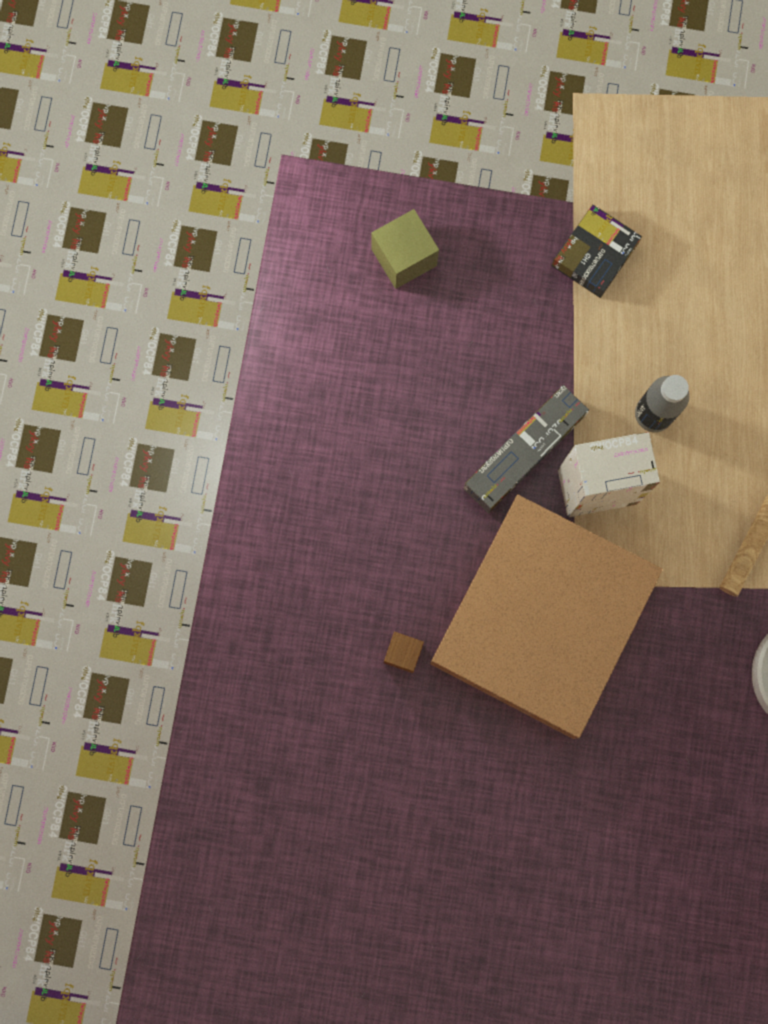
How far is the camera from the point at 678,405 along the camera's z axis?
1.784 metres

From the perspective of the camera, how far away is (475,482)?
183.7cm

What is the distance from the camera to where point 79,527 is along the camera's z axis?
2.614 meters

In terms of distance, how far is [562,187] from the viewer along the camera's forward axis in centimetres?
272.3

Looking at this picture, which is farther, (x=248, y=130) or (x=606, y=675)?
(x=248, y=130)

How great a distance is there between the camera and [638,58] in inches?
108.83

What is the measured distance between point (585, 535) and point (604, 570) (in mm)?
48

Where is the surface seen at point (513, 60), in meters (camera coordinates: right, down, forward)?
(0.238, -0.830, 2.761)

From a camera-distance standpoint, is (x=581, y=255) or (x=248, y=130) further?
(x=248, y=130)

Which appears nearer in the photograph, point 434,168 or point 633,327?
point 633,327

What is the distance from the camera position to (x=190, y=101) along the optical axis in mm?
2743

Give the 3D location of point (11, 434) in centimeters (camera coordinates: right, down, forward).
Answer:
(-65.4, -13.6, 264.0)

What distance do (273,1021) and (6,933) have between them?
0.890 meters

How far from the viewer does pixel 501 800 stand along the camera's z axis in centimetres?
181.7

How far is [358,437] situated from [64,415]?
3.047 ft

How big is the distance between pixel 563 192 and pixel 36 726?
132.5 centimetres

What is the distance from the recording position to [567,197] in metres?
2.720
